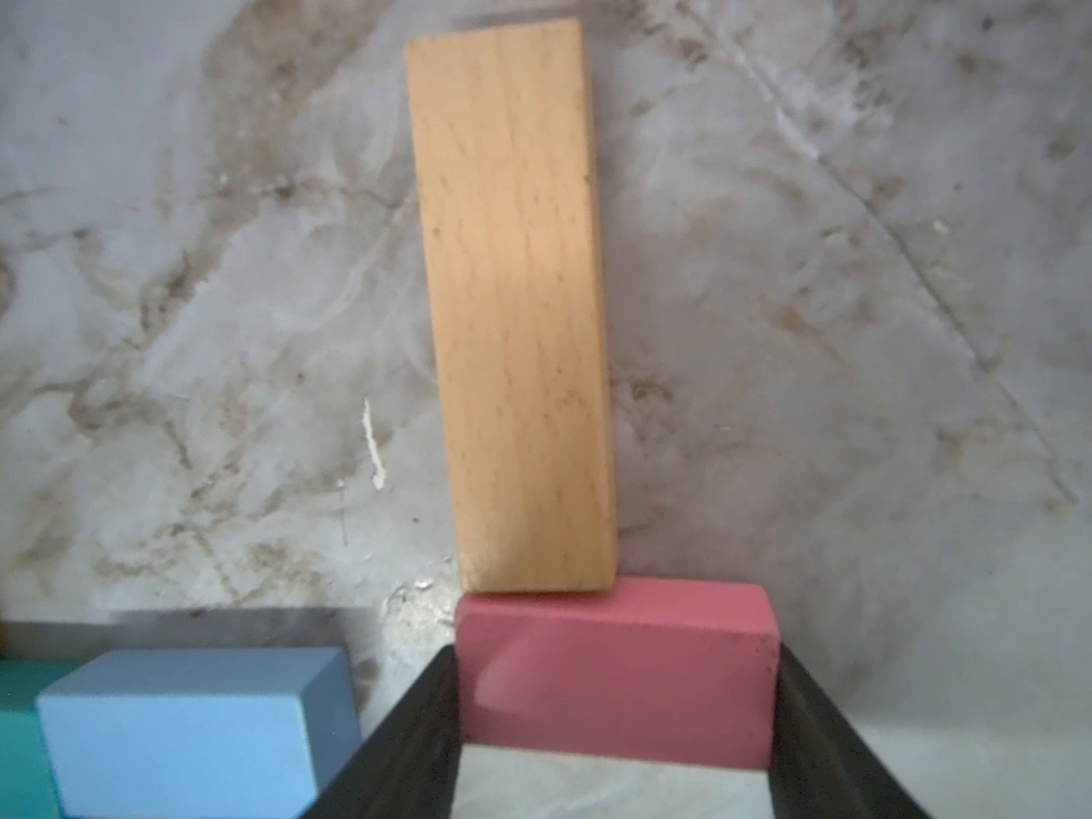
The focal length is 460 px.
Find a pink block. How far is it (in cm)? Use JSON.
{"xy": [639, 669], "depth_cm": 8.4}
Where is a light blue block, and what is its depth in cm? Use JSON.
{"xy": [180, 731], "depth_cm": 9.5}
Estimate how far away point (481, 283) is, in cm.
7.9
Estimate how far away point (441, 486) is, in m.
0.10
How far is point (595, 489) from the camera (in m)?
0.08
